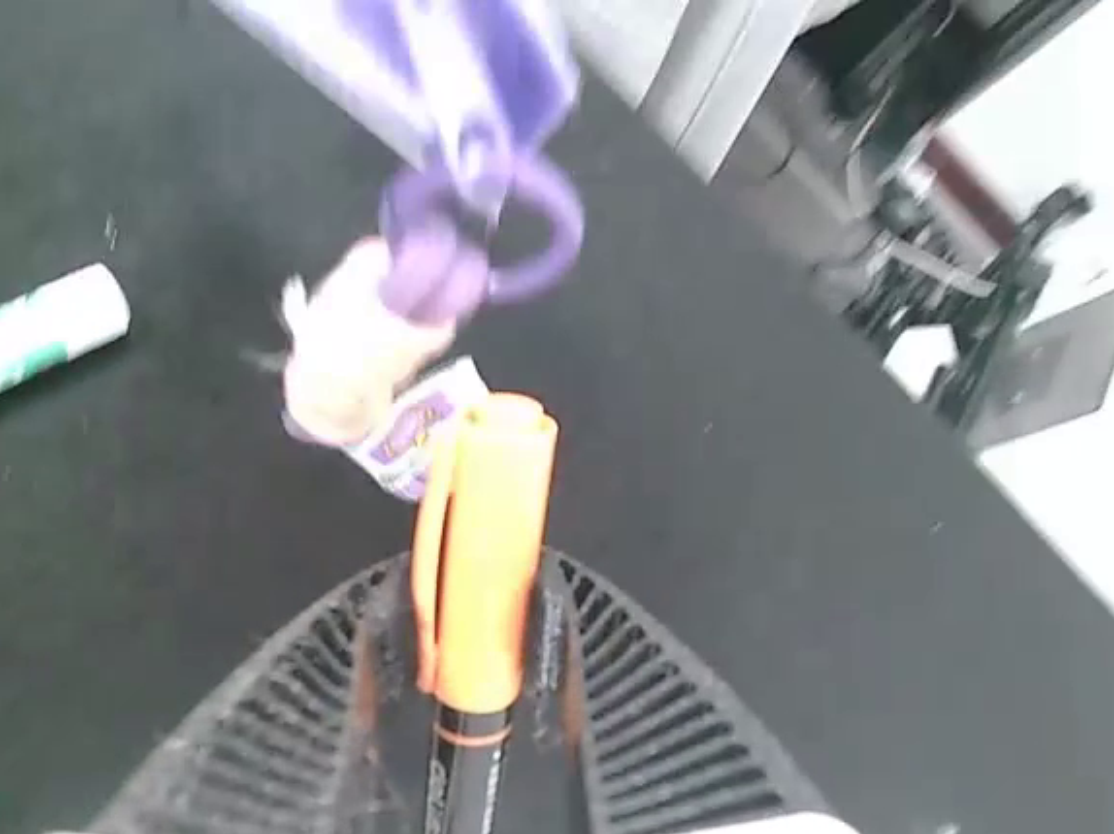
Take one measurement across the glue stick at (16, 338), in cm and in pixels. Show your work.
Actual size ≈ 2.5 cm
Opposite edges: (0, 304), (33, 374)
Size in pixels = sqrt((33 - 0)^2 + (374 - 304)^2) = 77 px
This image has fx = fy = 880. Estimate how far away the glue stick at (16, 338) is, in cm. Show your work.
Depth = focal length * actual size / size in pixels = 880 * 2.5 / 77 = 28.6 cm
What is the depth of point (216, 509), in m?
0.296
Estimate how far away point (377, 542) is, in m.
0.315
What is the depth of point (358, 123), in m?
0.366
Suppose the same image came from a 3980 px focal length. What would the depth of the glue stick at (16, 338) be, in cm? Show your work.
Depth = focal length * actual size / size in pixels = 3980 * 2.5 / 77 = 129.2 cm
